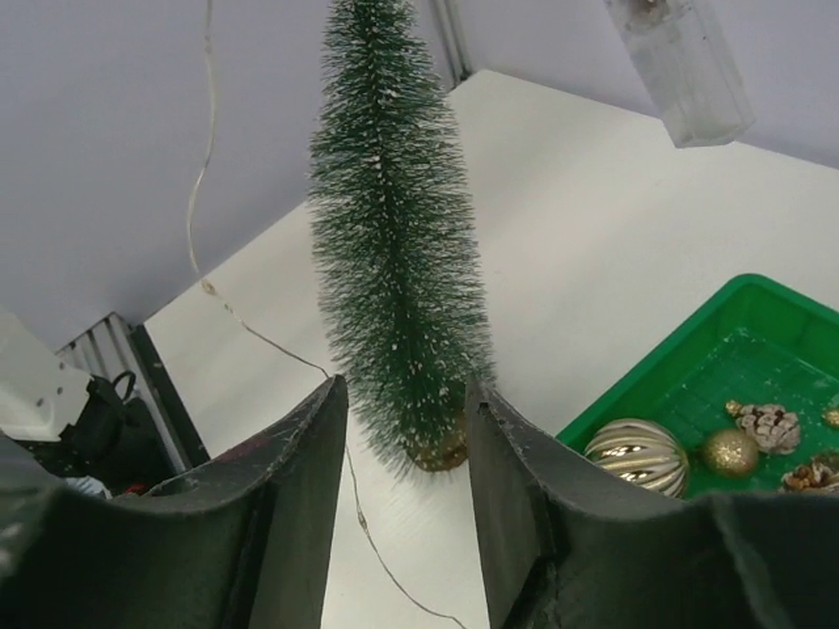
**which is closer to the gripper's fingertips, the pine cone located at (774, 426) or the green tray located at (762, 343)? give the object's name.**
The pine cone.

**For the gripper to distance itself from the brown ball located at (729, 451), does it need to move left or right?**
Left.

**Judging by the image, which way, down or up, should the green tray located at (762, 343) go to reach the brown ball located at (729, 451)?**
Down.

